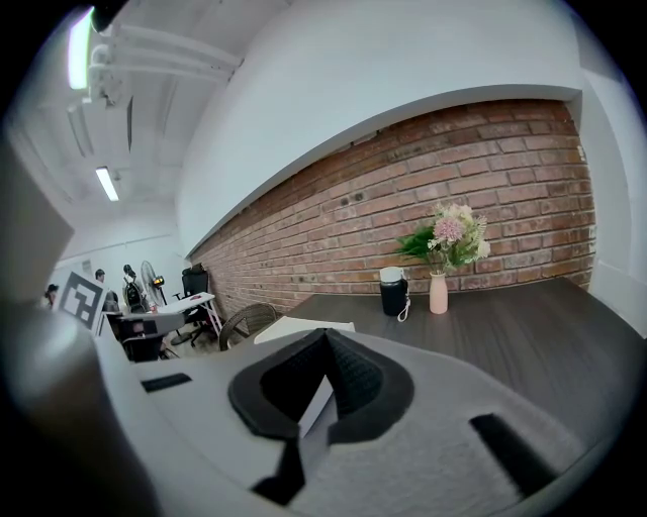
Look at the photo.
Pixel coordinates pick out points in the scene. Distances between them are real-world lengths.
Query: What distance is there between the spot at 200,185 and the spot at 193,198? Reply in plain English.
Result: Around 0.44 meters.
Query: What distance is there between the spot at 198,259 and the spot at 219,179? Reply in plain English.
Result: Around 2.28 meters.
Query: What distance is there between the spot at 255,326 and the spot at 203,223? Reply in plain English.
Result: Around 1.33 meters.
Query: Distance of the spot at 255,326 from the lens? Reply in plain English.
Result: 1.05 meters, roughly.
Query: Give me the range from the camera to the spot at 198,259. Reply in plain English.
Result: Close to 2.48 meters.
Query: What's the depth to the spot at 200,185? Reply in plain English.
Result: Roughly 1.38 meters from the viewpoint.
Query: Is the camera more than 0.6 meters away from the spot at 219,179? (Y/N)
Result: Y
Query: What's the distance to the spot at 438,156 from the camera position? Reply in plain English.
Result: The camera is 0.42 meters from the spot at 438,156.
